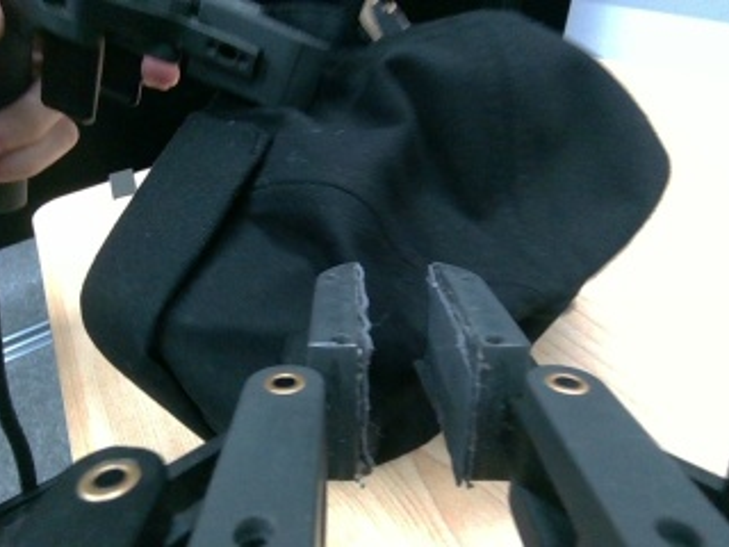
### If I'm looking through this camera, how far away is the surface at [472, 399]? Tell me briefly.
Around 0.076 metres.

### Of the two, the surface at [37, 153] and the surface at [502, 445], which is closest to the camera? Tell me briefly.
The surface at [502, 445] is nearer the lens.

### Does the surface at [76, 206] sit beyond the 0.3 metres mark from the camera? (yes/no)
Yes.

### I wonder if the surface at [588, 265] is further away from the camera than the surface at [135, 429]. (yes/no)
No.

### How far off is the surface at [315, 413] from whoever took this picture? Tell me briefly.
Its depth is about 0.062 metres.

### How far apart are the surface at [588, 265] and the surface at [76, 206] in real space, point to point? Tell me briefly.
Just about 0.397 metres.

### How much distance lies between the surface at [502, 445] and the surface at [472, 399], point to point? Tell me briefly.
Somewhere around 0.009 metres.

